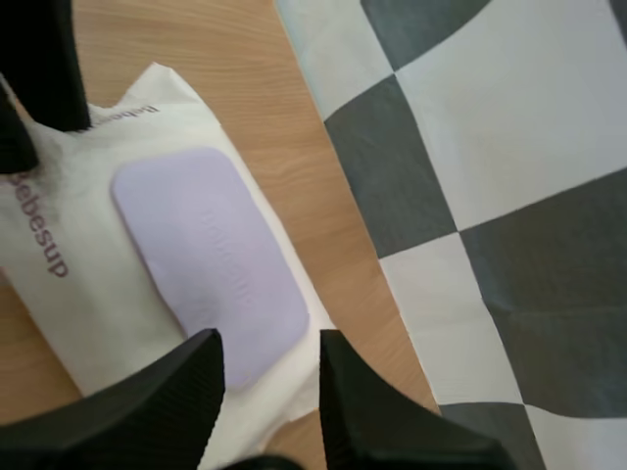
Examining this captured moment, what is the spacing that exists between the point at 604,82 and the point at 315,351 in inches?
9.05

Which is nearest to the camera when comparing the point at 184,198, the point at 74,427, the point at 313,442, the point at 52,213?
the point at 74,427

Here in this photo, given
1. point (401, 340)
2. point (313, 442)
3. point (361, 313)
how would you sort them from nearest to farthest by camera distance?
point (313, 442) < point (361, 313) < point (401, 340)

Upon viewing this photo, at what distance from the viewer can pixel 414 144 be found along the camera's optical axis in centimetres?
34.5

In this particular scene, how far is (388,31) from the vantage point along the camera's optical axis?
335mm

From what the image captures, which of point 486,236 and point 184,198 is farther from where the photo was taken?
point 486,236

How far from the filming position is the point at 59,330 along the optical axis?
0.159 meters

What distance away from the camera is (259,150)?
1.057ft

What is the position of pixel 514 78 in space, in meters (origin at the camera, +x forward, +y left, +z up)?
(0.270, -0.143, 0.115)

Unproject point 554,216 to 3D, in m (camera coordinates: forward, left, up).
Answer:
(0.261, -0.165, 0.015)

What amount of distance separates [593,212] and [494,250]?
8.1 centimetres

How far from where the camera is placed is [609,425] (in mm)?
260

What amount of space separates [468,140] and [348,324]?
7.24 inches

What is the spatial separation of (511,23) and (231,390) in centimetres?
30.0

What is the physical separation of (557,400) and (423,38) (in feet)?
1.020

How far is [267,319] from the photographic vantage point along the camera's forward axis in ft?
0.607

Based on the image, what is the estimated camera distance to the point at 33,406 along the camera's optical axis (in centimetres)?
17.7

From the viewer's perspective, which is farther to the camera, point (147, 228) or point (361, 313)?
point (361, 313)

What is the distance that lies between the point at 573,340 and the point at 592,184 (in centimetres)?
11.2

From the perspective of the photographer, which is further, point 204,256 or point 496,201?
point 496,201

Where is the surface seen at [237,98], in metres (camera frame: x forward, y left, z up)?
(0.324, 0.067, 0.120)

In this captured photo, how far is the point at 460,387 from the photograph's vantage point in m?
0.356

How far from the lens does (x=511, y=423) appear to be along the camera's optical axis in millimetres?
326
